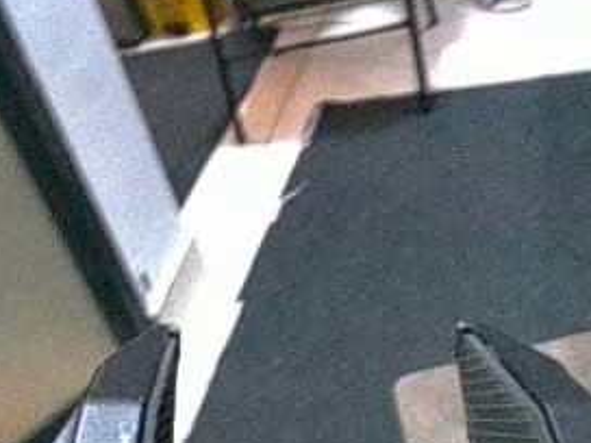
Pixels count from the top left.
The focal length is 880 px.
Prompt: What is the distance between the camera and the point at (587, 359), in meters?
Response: Roughly 1.027 m.

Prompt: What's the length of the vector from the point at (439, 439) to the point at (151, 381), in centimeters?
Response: Roughly 94.9 cm.

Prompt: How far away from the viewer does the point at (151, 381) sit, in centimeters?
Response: Roughly 8.9 cm.

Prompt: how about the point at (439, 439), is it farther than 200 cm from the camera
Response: No.

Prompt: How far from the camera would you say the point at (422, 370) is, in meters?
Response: Roughly 1.079 m.

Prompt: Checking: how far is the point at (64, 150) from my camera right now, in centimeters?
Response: Roughly 104.2 cm.

